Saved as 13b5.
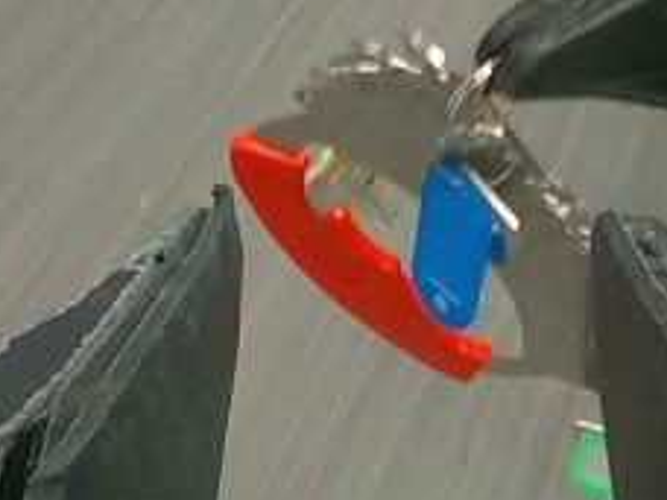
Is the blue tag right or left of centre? right
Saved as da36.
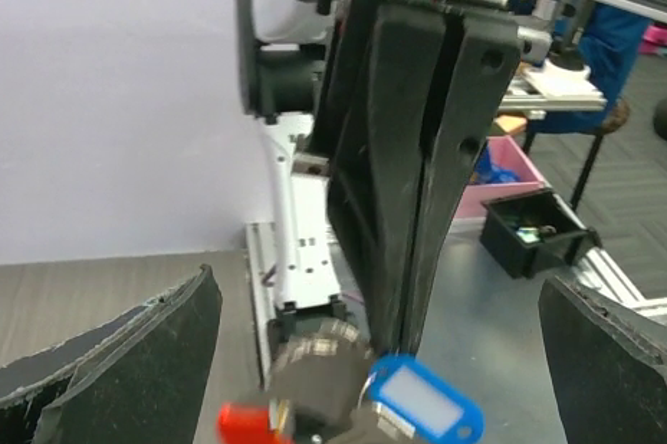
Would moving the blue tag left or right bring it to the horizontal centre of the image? left
